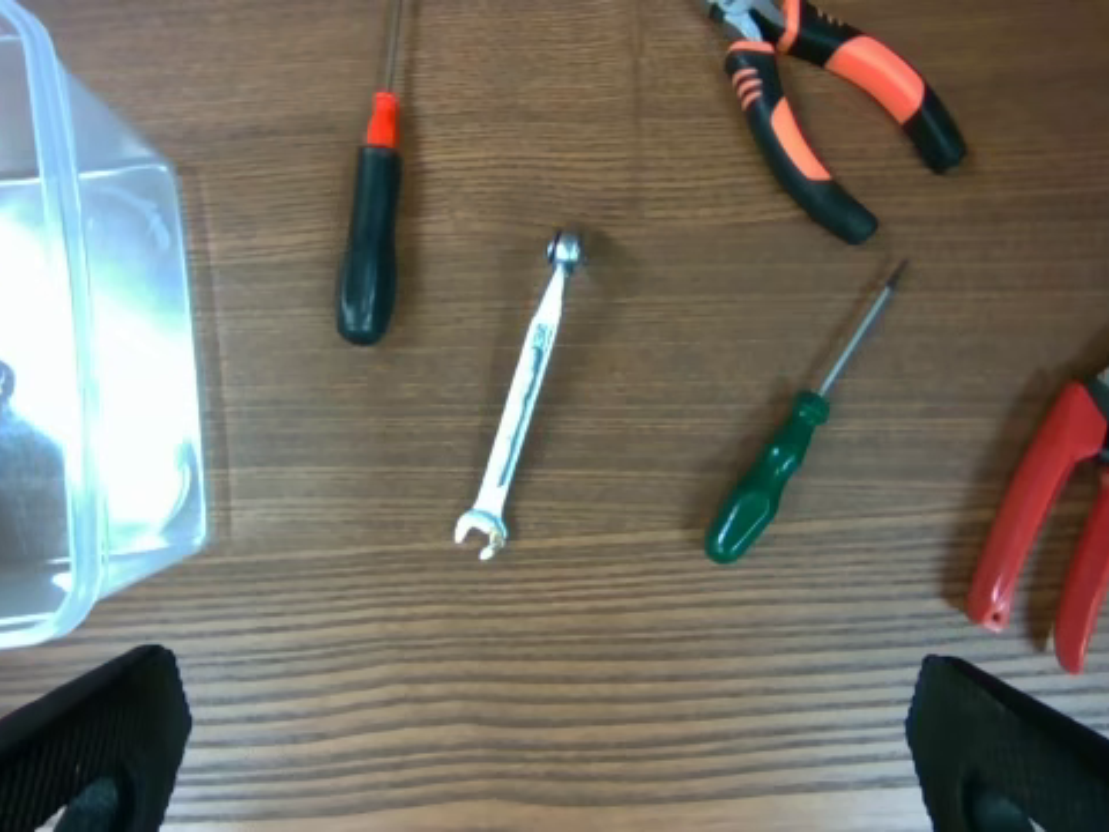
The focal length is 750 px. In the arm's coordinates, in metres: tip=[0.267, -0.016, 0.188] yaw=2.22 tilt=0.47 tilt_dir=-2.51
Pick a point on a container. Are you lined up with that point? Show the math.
Container: pixel (10, 498)
Spot straight below the gripper: (542, 525)
Error right in the picture ≈ -0.217 m
Error up in the picture ≈ 0.009 m
Picture right, in the arm's axes = (cos(yaw), sin(yaw)) = (cos(2.22), sin(2.22)) = (-0.605, 0.797)
Picture up, in the arm's axes = (-sin(yaw), cos(yaw)) = (-0.797, -0.605)
Move = error right × picture right + error up × picture up = -0.217 × (-0.605, 0.797) + 0.009 × (-0.797, -0.605) = (0.124, -0.178) m
New position = tip + move = (0.267, -0.016) + (0.124, -0.178) = (0.391, -0.194) m
Length of the move = √(0.124² + (-0.178)²) = 0.217 m
Lined up (within 0.02 m)? 0.217 ≥ 0.02, so no
